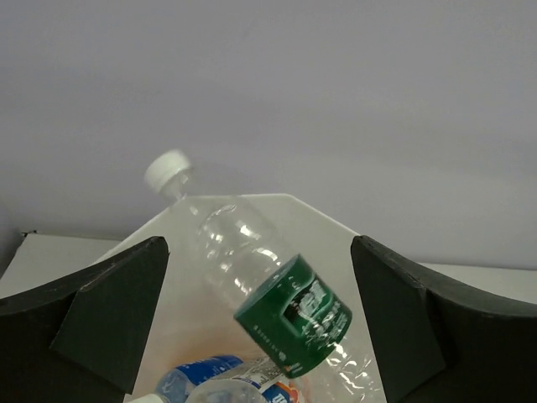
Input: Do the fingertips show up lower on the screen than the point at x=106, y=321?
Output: no
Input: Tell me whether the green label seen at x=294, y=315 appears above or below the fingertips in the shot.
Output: below
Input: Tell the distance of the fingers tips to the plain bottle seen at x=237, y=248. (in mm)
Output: 145mm
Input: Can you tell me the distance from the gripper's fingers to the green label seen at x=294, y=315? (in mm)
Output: 80mm
